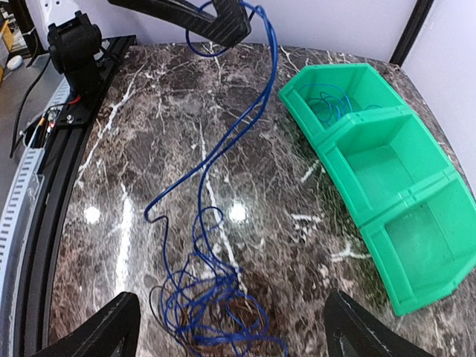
the green three-part bin at pixel (409, 201) sideways correction: right 199 millimeters
